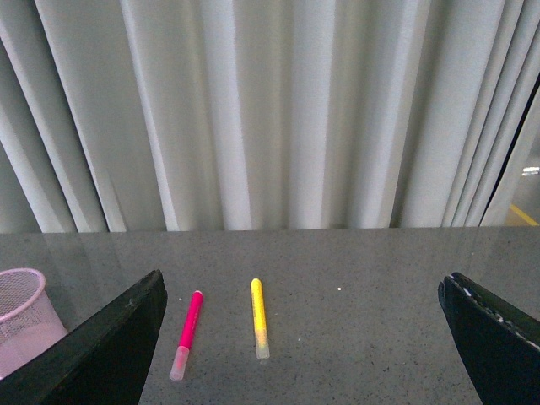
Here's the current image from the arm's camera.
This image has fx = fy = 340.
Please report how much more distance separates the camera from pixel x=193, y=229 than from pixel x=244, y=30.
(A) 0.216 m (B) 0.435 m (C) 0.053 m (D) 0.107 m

(A)

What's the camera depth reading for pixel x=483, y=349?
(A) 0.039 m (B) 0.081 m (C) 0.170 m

(B)

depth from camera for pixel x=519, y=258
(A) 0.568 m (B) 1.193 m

(A)

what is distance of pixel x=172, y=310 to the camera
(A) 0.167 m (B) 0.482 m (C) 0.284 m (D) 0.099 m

(B)

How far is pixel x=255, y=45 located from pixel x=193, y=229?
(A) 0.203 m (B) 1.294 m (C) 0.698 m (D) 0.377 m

(D)

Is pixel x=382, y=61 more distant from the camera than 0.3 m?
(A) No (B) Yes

(B)

